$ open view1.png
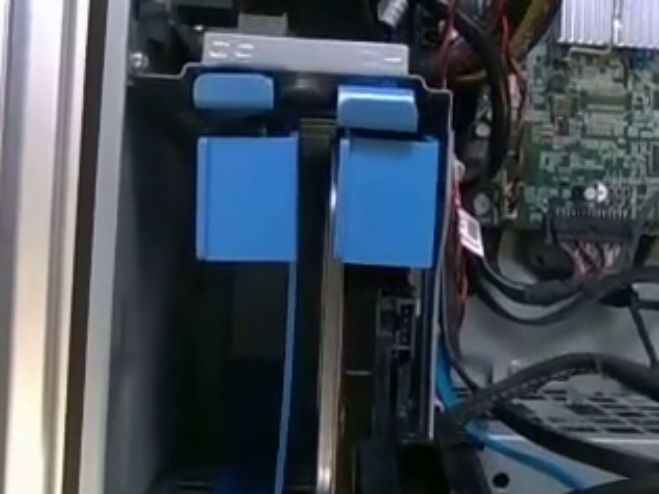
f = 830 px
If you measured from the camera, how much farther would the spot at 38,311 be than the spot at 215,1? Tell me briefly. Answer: Roughly 129 millimetres farther from the camera.
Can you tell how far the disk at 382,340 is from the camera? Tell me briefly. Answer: I'd say 176 millimetres.
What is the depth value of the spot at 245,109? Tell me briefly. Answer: Estimated at 173 millimetres.
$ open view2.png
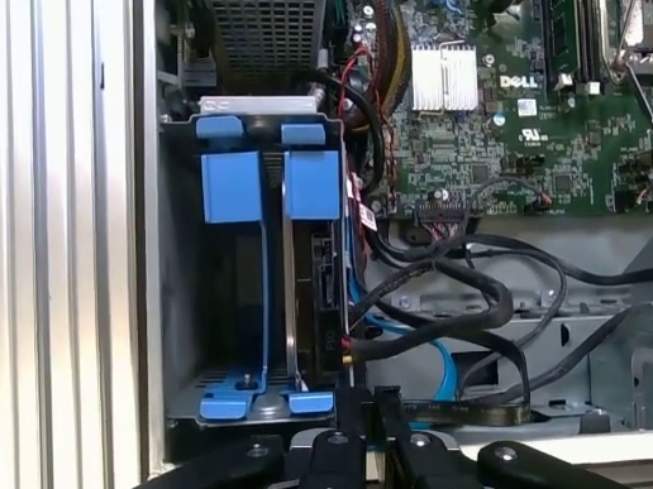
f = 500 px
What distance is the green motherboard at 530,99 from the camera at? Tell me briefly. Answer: 346 millimetres.
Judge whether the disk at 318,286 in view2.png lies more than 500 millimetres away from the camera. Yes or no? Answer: No.
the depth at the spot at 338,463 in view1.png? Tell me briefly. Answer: It's about 178 millimetres away.
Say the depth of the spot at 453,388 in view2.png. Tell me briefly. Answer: Close to 188 millimetres.
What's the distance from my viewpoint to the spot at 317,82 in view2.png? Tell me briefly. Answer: About 266 millimetres from the camera.
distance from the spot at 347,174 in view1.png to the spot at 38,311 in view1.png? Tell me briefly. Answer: approx 193 millimetres
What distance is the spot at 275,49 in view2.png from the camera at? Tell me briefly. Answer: I'd say 264 millimetres.
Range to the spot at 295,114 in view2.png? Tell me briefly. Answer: The depth is 193 millimetres.
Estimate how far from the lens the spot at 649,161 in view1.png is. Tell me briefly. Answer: Its depth is about 317 millimetres.
